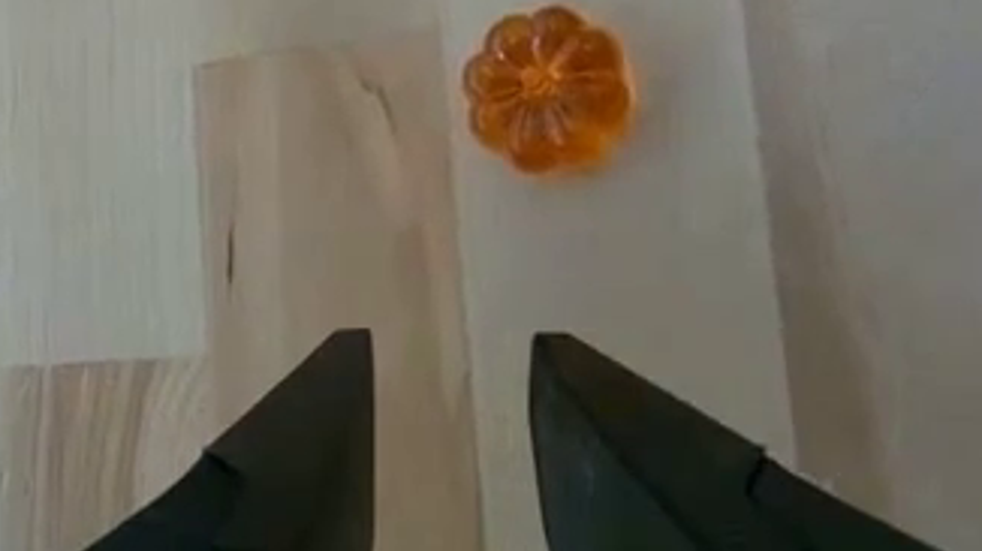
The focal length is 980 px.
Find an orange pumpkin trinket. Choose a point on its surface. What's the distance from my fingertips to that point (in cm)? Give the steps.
Where the fingertips would meet: at (457, 375), depth ~ 11.0 cm
Orange pumpkin trinket: at (546, 91), depth ~ 13.6 cm
Forward = object depth - fingertip depth = 13.6 - 11.0 = 2.6 cm
Right of the fingertips ~ 1.5 cm
Down from the fingertips ~ -3.5 cm
Straight-line distance = sqrt(forward**2 + right**2 + down**2) = sqrt(2.6**2 + 1.5**2 + (-3.5)**2) = 4.6 cm
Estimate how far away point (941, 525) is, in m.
0.123
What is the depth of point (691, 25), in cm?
13.7
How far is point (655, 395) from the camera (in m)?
0.088
